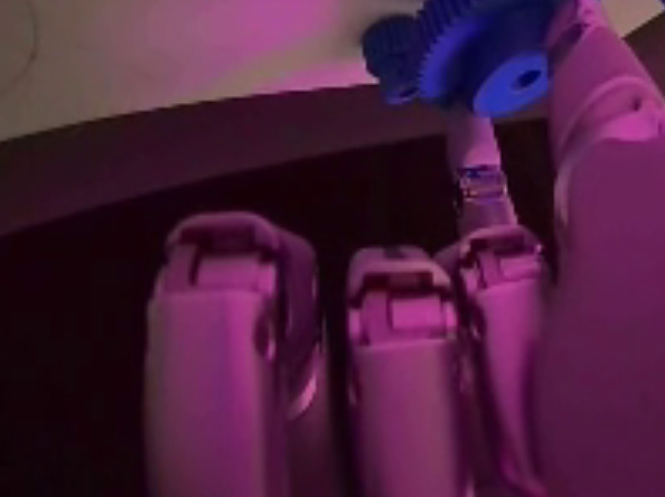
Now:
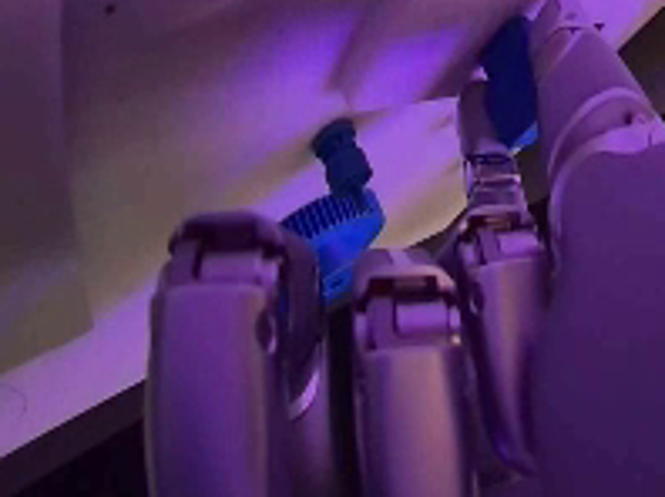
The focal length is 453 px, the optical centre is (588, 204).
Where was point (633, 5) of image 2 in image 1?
out of view
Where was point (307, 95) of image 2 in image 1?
out of view
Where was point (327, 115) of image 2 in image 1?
out of view
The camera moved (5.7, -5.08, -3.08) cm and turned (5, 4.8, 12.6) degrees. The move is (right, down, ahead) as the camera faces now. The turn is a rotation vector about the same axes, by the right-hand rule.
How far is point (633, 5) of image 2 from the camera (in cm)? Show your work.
Same point in image 1: out of view, so can't triangulate
Depth by eye ~ 18.2 cm
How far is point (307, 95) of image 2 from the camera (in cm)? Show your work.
Same point in image 1: out of view, so can't triangulate
Depth by eye ~ 10.4 cm
